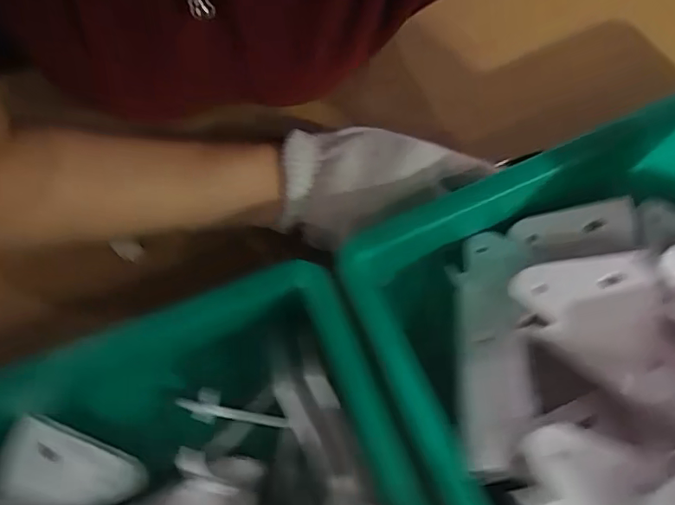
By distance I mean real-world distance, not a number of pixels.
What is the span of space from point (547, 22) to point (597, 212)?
180 millimetres

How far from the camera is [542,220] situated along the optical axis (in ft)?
1.13

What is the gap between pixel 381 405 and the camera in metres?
0.27

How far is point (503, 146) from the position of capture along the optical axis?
1.460ft

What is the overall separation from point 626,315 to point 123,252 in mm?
313

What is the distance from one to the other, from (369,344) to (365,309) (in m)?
0.02

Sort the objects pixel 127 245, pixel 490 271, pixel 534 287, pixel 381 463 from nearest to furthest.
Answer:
pixel 381 463 < pixel 534 287 < pixel 490 271 < pixel 127 245

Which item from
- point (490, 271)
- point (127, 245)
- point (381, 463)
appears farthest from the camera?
point (127, 245)

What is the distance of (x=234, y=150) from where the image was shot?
1.128 ft

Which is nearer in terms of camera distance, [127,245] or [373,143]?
[373,143]

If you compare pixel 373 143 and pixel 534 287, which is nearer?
pixel 534 287

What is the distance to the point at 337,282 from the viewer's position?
0.28 m

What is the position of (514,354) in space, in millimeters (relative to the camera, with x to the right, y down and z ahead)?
(95, 55, 289)

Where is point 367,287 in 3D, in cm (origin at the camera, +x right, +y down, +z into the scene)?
(1.6, 1.8, 28.3)

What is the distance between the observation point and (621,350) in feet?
0.90

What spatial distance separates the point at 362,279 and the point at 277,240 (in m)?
0.11

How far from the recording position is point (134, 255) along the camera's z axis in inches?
14.72

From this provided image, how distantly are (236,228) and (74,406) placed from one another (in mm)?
152

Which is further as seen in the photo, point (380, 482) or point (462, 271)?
point (462, 271)

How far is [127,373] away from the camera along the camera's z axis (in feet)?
1.10

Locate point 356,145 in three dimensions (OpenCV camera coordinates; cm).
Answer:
(1.2, -6.7, 33.5)

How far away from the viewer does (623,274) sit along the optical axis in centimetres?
28.5

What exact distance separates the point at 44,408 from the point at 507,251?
301 mm
